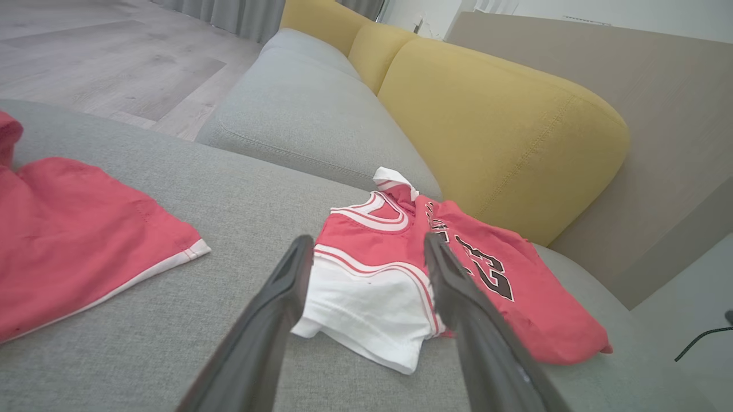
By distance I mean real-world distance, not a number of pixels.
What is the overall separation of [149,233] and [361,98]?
955 millimetres

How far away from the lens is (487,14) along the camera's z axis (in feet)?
4.391

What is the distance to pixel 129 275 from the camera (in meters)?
0.175

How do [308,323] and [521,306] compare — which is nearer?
[308,323]

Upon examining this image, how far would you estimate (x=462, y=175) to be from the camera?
73.0 cm

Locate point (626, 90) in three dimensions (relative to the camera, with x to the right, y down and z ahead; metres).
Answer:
(0.693, -0.343, 0.708)

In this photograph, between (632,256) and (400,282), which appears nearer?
(400,282)

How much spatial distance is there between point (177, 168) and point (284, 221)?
0.130 m

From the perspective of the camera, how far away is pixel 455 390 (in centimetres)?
21.5

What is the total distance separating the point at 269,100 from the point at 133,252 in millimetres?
527

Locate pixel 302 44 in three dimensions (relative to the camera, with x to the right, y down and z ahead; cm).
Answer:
(-38.3, -104.9, 165.5)

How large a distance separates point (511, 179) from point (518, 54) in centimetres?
79.6

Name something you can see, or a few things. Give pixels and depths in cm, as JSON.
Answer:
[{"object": "jersey", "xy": [371, 286], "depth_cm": 21.5}]

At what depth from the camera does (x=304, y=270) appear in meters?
0.091

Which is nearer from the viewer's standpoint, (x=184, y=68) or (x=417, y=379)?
(x=417, y=379)

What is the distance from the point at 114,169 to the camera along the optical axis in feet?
0.836

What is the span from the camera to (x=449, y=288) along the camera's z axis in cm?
7.9

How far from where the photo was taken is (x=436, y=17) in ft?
5.975
